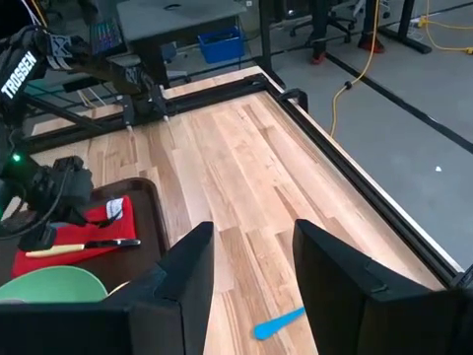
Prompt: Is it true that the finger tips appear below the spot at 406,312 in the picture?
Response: No.

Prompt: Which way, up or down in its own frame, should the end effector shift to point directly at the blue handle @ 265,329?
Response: You'd move down.

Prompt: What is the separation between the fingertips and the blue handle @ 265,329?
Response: That's about 378 millimeters.

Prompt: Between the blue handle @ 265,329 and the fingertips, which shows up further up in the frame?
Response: The fingertips are further up in the frame.

